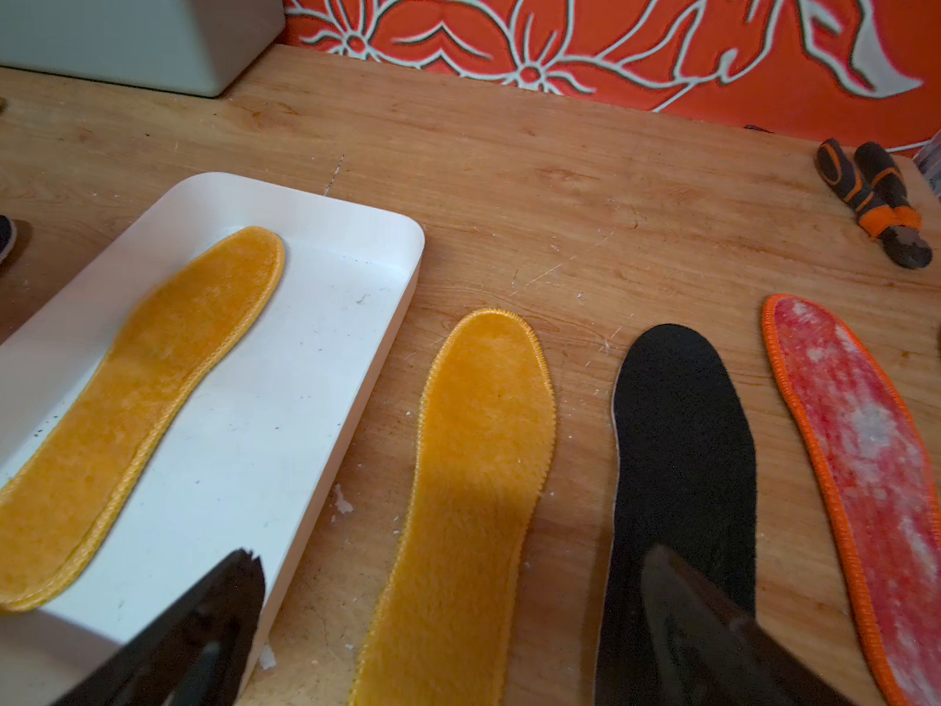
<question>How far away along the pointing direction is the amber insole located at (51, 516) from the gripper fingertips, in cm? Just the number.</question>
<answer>7.4</answer>
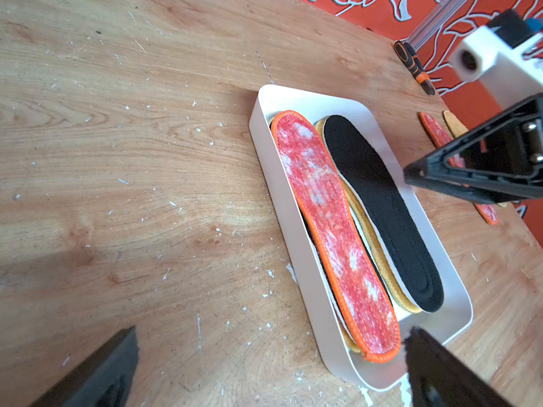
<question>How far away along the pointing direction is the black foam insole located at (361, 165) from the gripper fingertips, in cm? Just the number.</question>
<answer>24.0</answer>
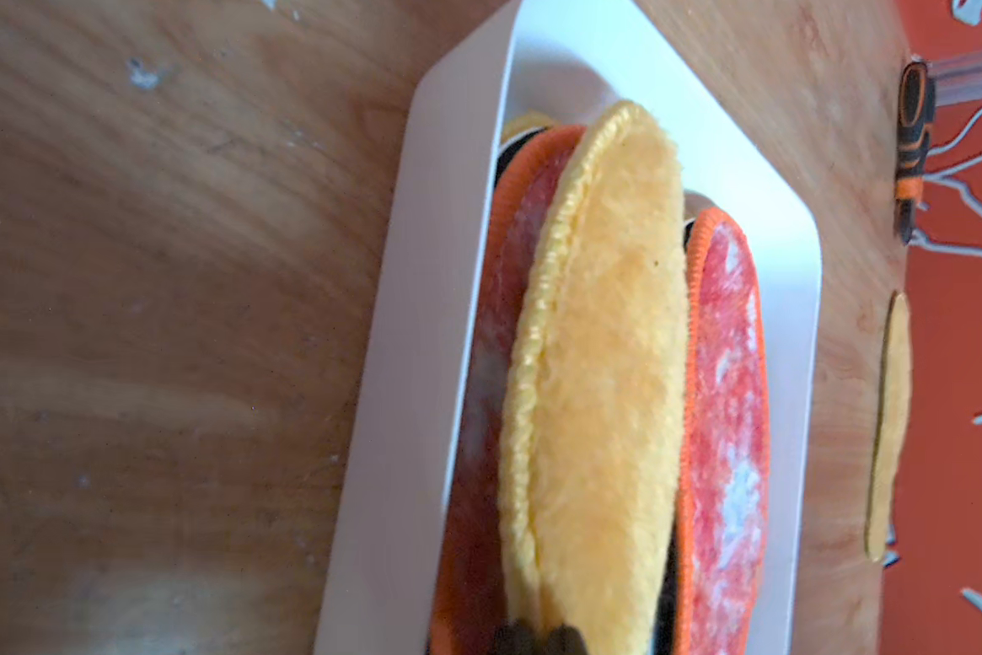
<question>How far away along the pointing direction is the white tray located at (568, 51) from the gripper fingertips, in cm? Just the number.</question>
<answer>8.1</answer>
